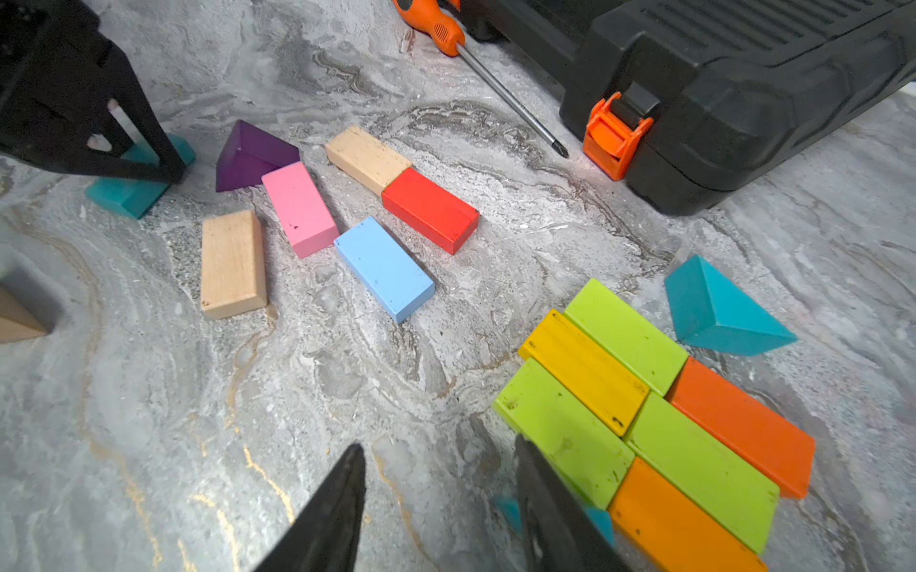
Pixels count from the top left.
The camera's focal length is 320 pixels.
* **left or right from the jaws to the screwdriver:** left
* **pre-approach gripper alignment for the pink brick:** left by 0.09 m, up by 0.03 m
* **depth to the pink brick:** 0.20 m
